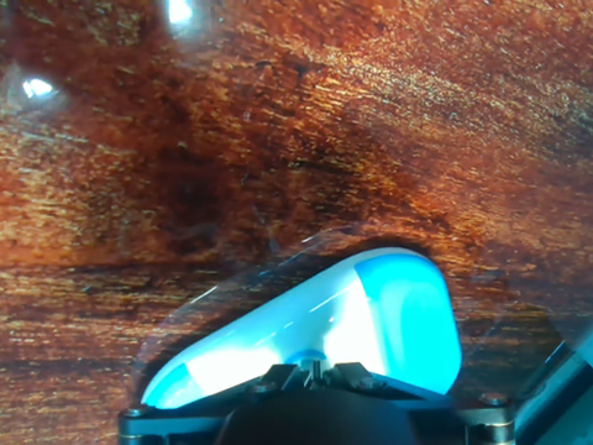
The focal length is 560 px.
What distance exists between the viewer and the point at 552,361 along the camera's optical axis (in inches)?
17.54

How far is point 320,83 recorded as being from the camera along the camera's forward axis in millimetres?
213

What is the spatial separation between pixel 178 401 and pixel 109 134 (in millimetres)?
130

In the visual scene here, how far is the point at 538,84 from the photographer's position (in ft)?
0.839

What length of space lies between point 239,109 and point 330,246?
0.293ft

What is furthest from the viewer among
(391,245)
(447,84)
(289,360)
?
(391,245)

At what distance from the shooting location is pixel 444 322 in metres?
0.301

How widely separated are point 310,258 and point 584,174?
6.67 inches

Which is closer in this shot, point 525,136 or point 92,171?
point 92,171

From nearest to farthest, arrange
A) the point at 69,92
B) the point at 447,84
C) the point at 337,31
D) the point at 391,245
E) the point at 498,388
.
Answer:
the point at 69,92 → the point at 337,31 → the point at 447,84 → the point at 391,245 → the point at 498,388

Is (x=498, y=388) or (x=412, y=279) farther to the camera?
(x=498, y=388)

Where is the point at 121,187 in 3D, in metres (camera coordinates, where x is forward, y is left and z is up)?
(0.209, 0.064, 0.013)

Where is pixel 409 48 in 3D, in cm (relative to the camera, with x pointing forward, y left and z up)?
(21.8, -4.5, 6.9)

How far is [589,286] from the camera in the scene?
0.393 m

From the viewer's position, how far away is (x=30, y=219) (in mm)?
203

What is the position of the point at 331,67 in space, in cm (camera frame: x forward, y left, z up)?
(21.1, -1.3, 5.9)

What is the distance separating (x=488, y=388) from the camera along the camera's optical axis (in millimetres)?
428

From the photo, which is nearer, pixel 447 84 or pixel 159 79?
pixel 159 79

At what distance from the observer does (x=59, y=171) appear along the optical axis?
19.7 centimetres

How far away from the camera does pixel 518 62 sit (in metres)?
0.243

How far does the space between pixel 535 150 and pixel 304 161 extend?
13.0 centimetres

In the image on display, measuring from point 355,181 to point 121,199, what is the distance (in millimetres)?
99

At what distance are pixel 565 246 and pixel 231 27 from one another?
263 mm
